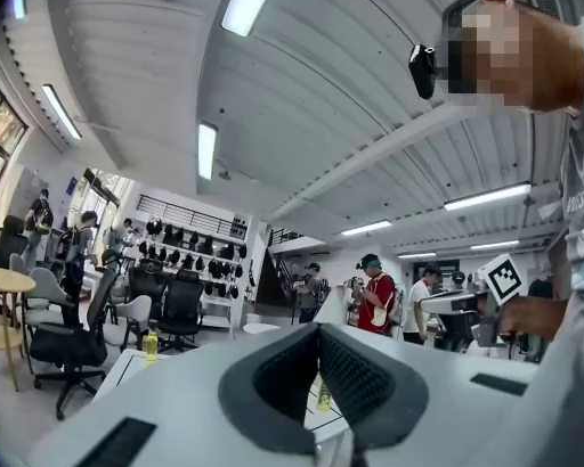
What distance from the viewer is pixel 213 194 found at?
3.88 metres

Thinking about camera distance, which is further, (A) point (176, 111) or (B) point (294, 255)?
(B) point (294, 255)

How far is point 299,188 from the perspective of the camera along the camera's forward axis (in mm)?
3107

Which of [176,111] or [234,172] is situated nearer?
[176,111]

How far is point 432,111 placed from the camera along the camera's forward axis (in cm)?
109.5

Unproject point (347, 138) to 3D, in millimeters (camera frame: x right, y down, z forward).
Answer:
(618, -1126, 1811)

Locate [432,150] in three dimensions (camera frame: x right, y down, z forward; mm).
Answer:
(1638, -1025, 1547)

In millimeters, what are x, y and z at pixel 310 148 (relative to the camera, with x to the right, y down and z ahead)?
(223, -1106, 2110)

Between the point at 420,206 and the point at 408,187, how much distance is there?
732mm

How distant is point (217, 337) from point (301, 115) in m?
3.58

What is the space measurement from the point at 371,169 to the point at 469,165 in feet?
4.48

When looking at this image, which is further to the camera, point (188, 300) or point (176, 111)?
point (188, 300)

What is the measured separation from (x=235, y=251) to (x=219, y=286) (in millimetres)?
792

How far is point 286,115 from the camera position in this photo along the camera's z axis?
1689 millimetres

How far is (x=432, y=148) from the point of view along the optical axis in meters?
1.52

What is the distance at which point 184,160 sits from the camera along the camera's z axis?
267.3cm

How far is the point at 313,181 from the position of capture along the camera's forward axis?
2815mm

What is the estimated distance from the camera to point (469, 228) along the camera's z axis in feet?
9.36

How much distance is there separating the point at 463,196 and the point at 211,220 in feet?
30.70

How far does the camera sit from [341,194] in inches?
116.93

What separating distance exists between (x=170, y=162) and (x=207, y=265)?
2.04m

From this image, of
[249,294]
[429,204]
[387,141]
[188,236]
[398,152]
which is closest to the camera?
[387,141]

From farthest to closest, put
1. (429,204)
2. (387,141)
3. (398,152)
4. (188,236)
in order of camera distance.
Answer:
(188,236) > (429,204) > (398,152) > (387,141)
